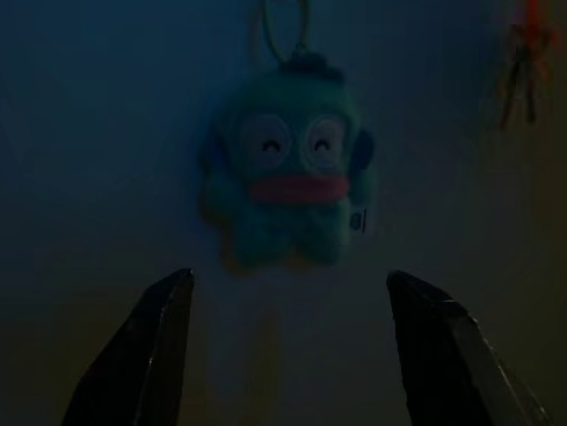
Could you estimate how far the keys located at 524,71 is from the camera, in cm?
30.3
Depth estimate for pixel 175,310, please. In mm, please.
93
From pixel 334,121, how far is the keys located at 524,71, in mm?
156
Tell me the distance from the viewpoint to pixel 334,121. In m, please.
0.227
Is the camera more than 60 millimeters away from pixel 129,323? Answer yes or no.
yes
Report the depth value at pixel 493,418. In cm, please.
6.5
